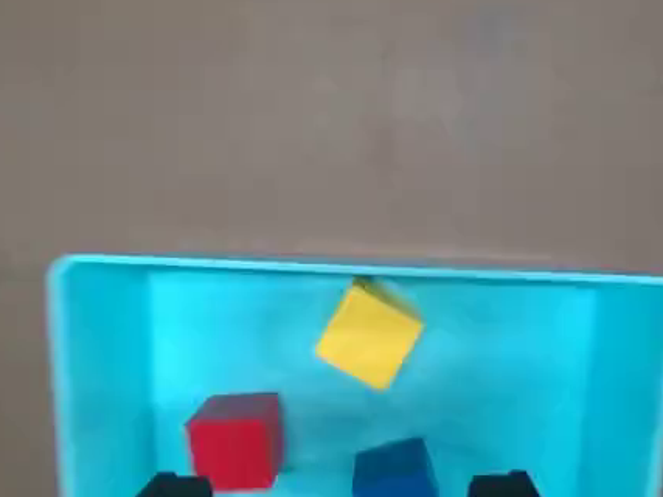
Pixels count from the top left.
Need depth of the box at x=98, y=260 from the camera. 308 millimeters.
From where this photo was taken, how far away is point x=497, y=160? 374 millimeters.
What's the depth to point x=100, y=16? 389 millimeters.
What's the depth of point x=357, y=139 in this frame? 381 millimeters.
